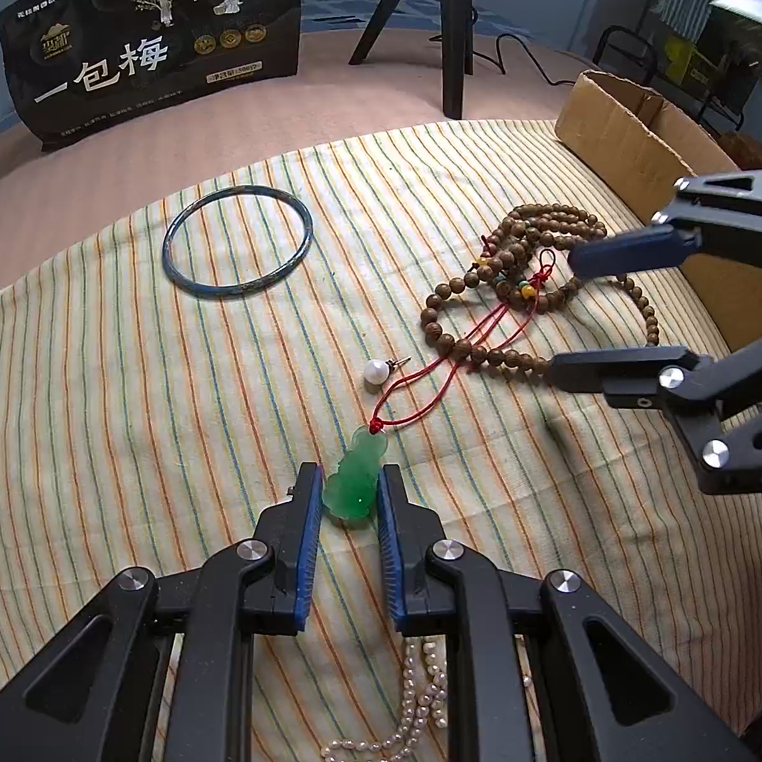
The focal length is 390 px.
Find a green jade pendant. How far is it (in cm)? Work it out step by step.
Position in the image: (355, 481)
Edge pixels: (343, 521), (364, 427)
Apparent size = sqrt((364 - 343)^2 + (521 - 427)^2) = 96 px
Real size ≈ 3.1 cm
Depth = focal length * real size / apparent size = 390 * 3.1 / 96 = 12.6 cm
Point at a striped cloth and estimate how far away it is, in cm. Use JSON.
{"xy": [31, 421], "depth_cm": 12.0}
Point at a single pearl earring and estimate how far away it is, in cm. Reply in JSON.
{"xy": [377, 374], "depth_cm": 13.5}
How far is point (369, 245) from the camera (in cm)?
16.4
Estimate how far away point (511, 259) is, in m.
0.155
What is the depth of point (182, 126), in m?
0.213
